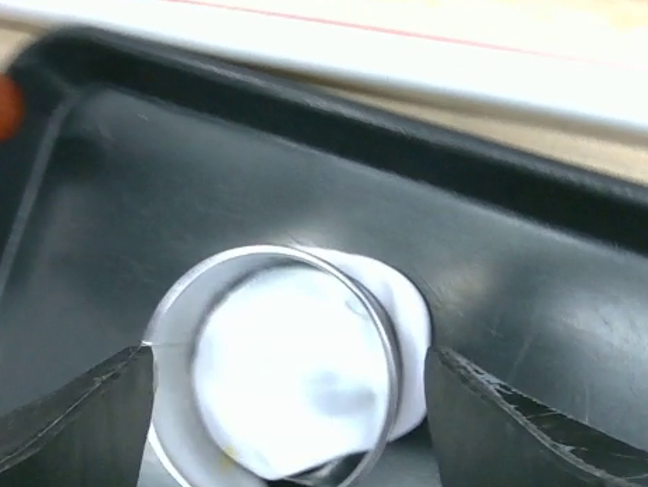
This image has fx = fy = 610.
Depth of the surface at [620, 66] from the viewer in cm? 17.1 cm.
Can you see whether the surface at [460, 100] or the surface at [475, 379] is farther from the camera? The surface at [460, 100].
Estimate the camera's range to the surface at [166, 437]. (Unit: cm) 20.2 cm.
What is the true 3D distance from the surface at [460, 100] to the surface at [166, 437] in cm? 14.6 cm.
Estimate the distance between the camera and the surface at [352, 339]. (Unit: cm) 20.6 cm.
